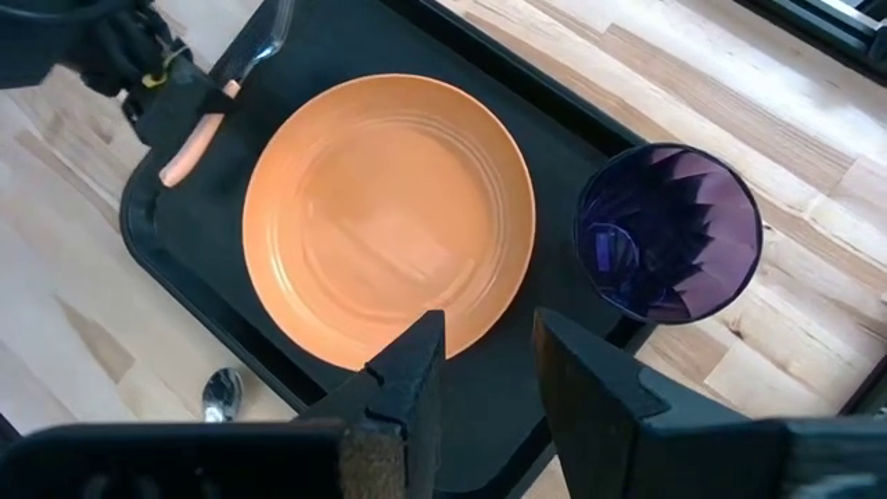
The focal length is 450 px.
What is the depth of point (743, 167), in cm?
37.0
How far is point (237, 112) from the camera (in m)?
0.438
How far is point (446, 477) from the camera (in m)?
0.379
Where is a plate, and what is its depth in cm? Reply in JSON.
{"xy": [390, 208], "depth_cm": 40.4}
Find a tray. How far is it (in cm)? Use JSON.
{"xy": [355, 36], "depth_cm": 42.9}
